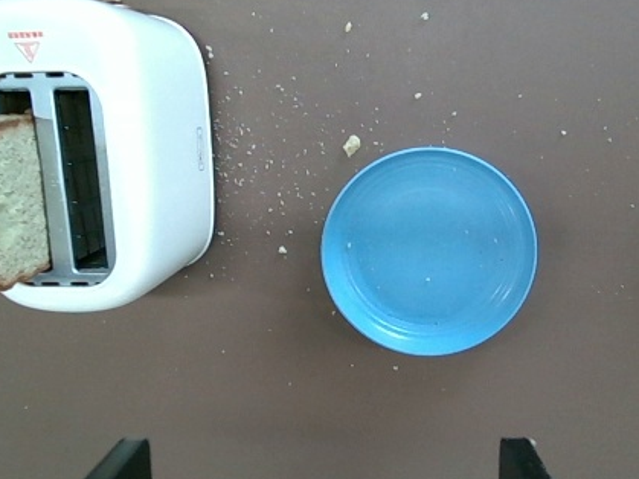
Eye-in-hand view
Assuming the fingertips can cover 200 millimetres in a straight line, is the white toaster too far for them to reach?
Yes.

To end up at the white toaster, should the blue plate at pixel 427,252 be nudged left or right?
Left.

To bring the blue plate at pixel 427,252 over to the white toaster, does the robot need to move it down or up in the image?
Up.

